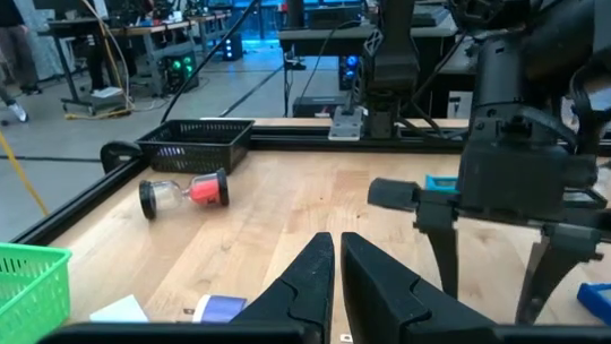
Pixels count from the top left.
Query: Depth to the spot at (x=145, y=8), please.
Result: 3887 millimetres
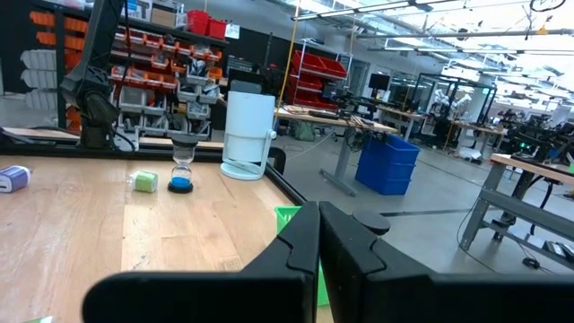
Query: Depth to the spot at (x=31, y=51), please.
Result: 2080 millimetres
